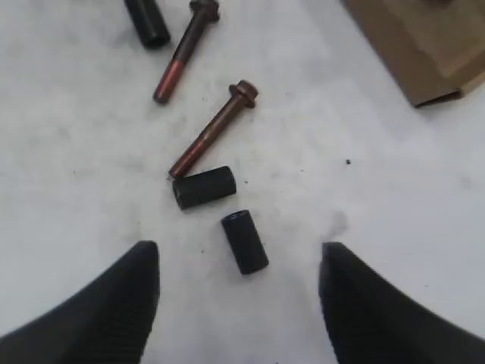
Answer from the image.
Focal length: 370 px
Measure the straight-line distance from the cardboard box near x=424, y=45 to the sleeve near x=243, y=233.
1) 4.3 centimetres 2) 20.0 centimetres 3) 9.3 centimetres
Answer: 2
open gripper how much for the sleeve?
1) 3.7 centimetres 2) 1.7 centimetres 3) 8.0 centimetres 4) 17.4 centimetres
Answer: 2
Measure the sleeve for me, longest side.
1) 0.8 centimetres 2) 7.8 centimetres 3) 1.7 centimetres 4) 3.6 centimetres
Answer: 4
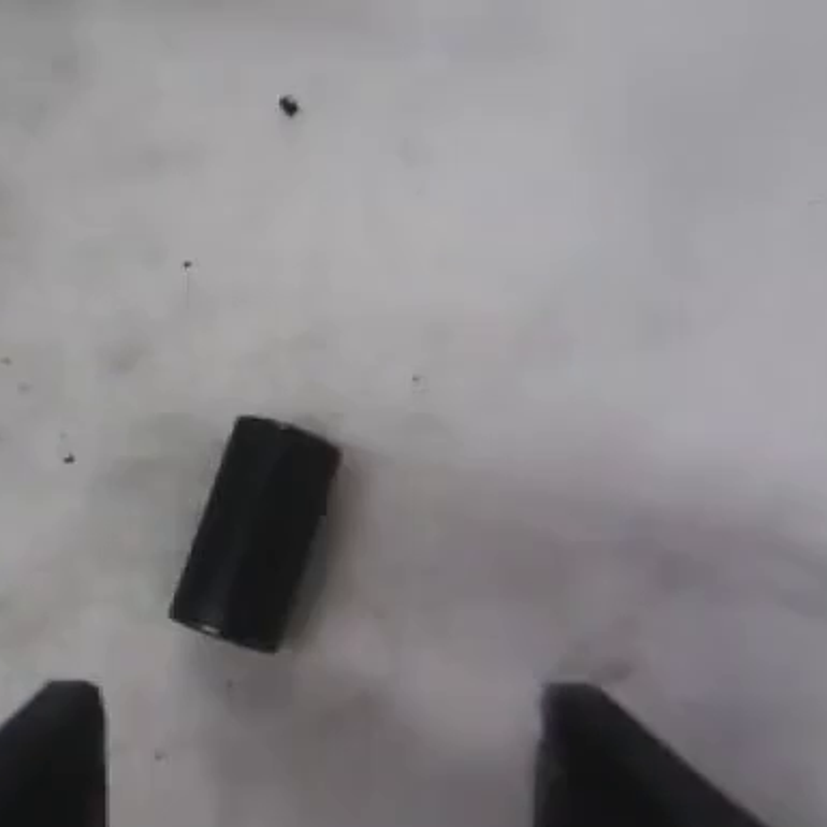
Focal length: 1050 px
open gripper how much for the loose sleeve?
Answer: 1.8 centimetres
Measure the loose sleeve for me, longest side.
1) 3.5 centimetres 2) 36.6 centimetres 3) 7.6 centimetres 4) 16.7 centimetres
Answer: 1
